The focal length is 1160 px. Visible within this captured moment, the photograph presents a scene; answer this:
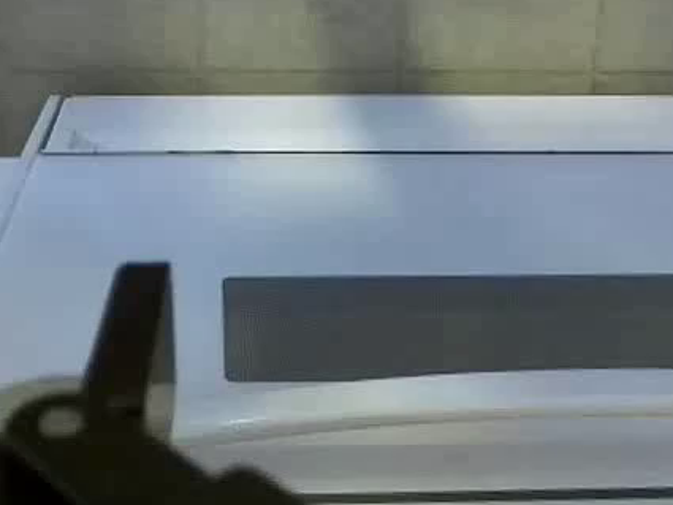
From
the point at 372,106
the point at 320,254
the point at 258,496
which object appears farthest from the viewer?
the point at 372,106

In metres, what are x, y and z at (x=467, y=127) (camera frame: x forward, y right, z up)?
(1.153, 0.129, 0.125)

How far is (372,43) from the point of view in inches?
51.42

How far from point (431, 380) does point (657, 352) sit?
0.646ft

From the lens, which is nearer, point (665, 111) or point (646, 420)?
point (646, 420)

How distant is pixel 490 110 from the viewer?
121.4 cm

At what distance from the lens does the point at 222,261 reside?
33.03 inches

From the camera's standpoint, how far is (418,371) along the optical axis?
2.319 ft

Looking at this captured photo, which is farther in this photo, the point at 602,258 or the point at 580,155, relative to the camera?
the point at 580,155

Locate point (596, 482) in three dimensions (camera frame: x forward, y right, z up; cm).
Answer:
(61.3, 13.2, -11.6)

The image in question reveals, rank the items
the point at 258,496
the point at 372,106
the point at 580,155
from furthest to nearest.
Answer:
the point at 372,106, the point at 580,155, the point at 258,496

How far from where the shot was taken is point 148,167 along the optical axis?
39.97 inches

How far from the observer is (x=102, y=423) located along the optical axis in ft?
0.382

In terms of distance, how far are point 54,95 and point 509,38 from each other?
1.707 feet

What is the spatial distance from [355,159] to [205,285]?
0.296 m

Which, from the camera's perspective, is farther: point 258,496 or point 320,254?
point 320,254

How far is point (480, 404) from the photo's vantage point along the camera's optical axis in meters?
0.604

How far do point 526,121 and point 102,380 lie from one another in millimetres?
1089

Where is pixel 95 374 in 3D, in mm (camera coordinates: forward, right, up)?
(128, -27, -13)

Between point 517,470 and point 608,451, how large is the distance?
0.167ft

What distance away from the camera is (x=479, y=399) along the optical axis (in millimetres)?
605

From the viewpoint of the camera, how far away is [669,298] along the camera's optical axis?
0.813 metres

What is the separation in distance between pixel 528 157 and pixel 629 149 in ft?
0.344
